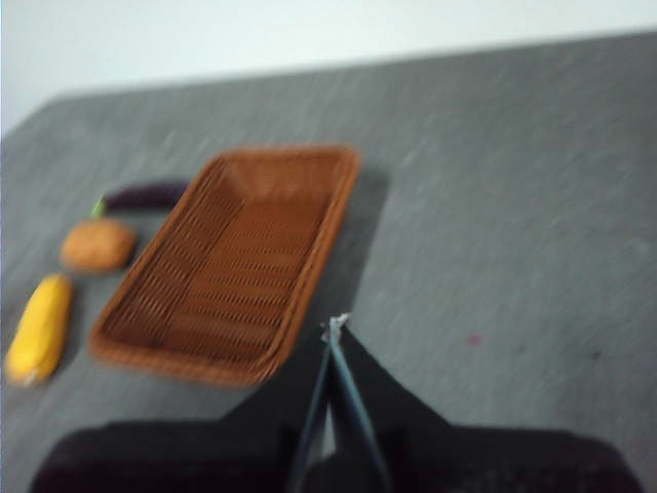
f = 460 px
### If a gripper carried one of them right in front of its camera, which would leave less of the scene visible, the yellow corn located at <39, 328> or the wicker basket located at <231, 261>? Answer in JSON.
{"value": "the wicker basket"}

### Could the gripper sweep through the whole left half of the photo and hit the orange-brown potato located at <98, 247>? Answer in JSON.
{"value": "yes"}

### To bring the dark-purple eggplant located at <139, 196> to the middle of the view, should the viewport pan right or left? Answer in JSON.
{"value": "left"}

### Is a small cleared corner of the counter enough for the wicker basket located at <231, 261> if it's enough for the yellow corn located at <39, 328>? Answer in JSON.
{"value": "no"}

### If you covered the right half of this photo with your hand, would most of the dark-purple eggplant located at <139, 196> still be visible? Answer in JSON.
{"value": "yes"}

